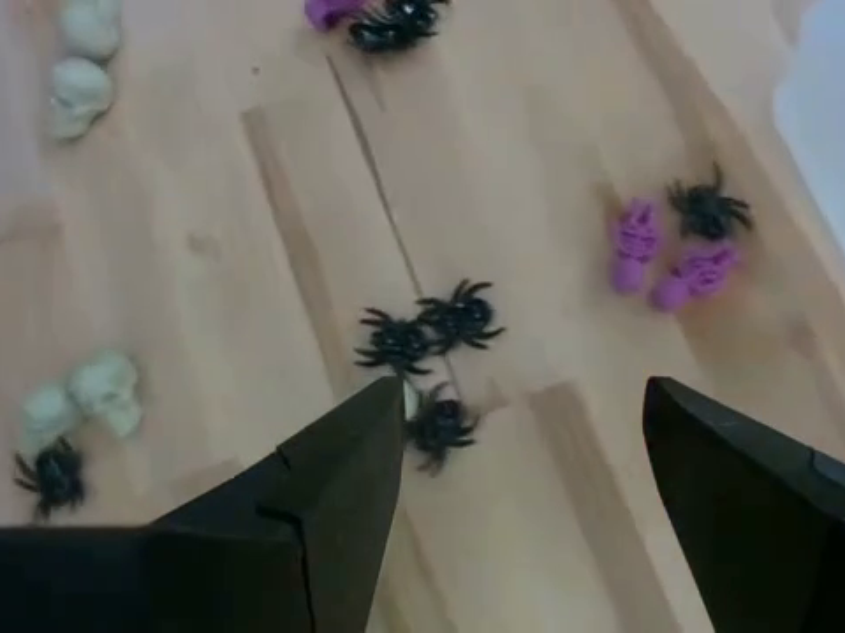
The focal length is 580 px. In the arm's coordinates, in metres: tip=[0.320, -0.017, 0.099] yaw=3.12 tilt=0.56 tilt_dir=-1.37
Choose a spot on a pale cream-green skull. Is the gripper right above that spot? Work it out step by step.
Pale cream-green skull: pixel (102, 380)
Going straight down, the gripper lands at: (552, 417)
Error right in the picture ≈ -0.164 m
Error up in the picture ≈ 0.012 m
Picture right, in the arm's axes = (cos(yaw), sin(yaw)) = (cos(3.12), sin(3.12)) = (-1.000, 0.022)
Picture up, in the arm's axes = (-sin(yaw), cos(yaw)) = (-0.022, -1.000)
Move = error right × picture right + error up × picture up = -0.164 × (-1.000, 0.022) + 0.012 × (-0.022, -1.000) = (0.164, -0.016) m
New position = tip + move = (0.320, -0.017) + (0.164, -0.016) = (0.484, -0.033) m
Length of the move = √(0.164² + (-0.016)²) = 0.165 m
Lined up (within 0.02 m)? 0.165 ≥ 0.02, so no
